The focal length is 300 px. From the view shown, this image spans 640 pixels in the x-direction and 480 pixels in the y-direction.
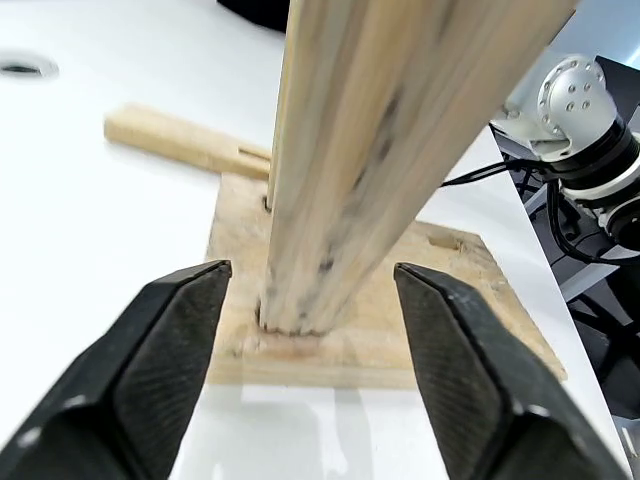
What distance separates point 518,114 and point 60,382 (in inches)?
12.33

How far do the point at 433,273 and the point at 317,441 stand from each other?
10.8cm

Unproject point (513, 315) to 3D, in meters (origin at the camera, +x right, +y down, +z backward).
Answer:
(0.153, 0.047, -0.240)

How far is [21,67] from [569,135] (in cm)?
46.4

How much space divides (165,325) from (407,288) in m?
0.063

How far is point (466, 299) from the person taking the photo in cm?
6.9

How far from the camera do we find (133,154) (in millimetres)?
228

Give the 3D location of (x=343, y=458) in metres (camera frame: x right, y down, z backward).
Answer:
(0.011, 0.095, -0.142)

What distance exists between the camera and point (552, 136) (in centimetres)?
24.6

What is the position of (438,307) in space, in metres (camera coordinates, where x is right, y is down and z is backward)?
(0.028, 0.012, -0.071)

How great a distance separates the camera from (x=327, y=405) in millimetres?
152

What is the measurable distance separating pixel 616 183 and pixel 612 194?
1.1 centimetres

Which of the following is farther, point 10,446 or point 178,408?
point 178,408

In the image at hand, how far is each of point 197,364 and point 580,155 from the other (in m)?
0.316

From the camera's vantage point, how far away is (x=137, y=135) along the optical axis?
0.770 ft

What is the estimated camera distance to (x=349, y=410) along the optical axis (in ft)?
0.508

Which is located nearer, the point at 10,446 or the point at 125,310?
the point at 10,446

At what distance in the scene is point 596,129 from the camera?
22.9 cm

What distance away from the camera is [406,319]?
0.091 metres

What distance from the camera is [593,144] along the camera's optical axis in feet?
0.781
